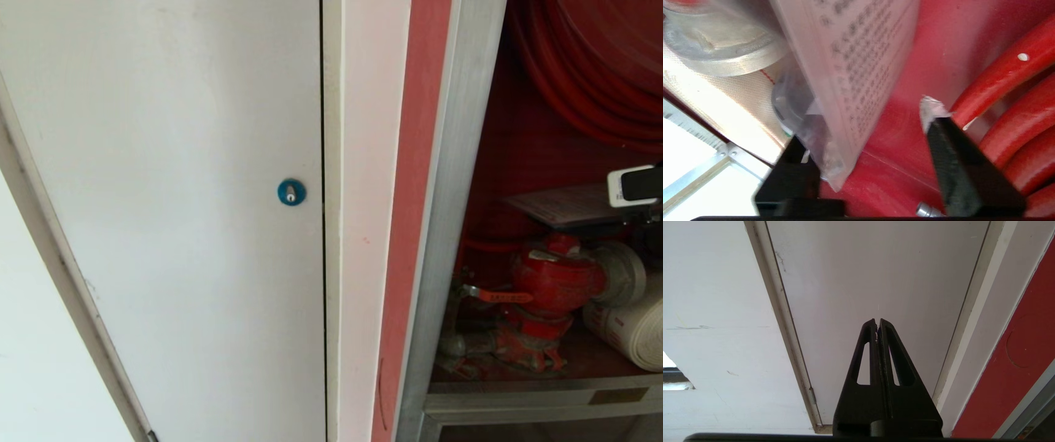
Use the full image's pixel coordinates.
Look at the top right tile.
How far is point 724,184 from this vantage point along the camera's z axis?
1.239ft

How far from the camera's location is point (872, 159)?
1.492ft

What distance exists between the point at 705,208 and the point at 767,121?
0.795 feet

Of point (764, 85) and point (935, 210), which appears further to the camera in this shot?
point (935, 210)

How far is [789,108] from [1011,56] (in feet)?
0.70

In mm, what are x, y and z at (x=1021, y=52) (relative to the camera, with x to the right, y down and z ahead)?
(86, -31, 105)

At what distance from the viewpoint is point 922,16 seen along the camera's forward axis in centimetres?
16.7

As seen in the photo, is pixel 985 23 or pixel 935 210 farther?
pixel 935 210

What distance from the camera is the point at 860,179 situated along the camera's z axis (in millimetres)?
441

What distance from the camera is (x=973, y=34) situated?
0.523 ft

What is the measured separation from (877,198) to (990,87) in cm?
36.4

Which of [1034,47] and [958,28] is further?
[958,28]

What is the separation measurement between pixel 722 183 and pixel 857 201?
26.9 cm

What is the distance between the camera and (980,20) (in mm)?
150

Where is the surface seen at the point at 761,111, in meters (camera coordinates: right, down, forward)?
(-0.121, 0.001, 0.241)

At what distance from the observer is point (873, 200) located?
16.47 inches

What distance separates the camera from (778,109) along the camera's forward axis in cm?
23.7
